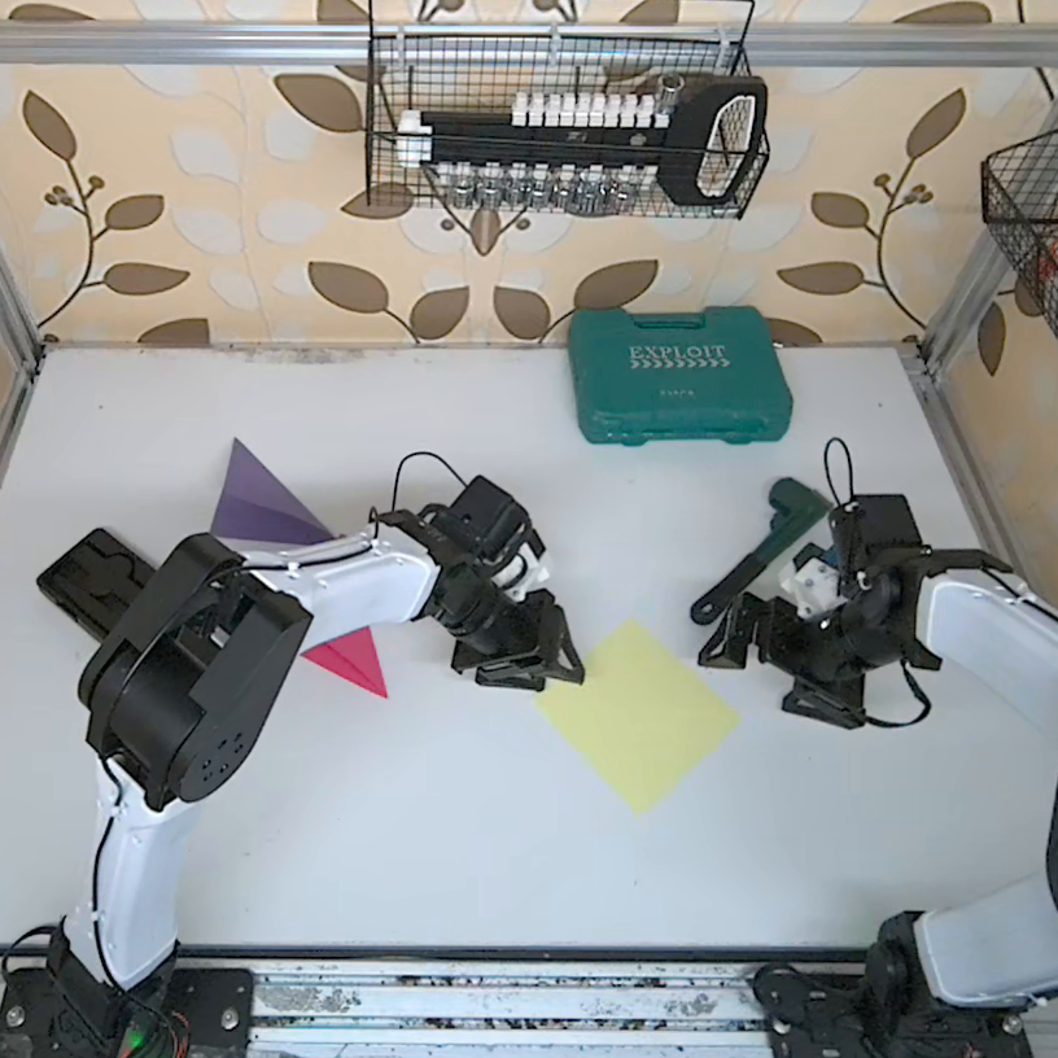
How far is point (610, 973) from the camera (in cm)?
77.5
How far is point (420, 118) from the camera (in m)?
0.84
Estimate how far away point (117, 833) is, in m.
0.57
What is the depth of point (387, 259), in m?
1.17
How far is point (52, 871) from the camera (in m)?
0.59
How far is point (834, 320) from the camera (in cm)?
122.7
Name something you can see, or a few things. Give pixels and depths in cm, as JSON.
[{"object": "black flat tray", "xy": [96, 567], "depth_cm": 100.8}, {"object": "black socket holder tool", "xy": [702, 140], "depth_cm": 86.1}, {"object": "green tool case", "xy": [713, 376], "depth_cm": 114.3}]
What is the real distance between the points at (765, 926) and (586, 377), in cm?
60.3
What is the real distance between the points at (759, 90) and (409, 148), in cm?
30.7
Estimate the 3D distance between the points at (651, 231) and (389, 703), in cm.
62.7
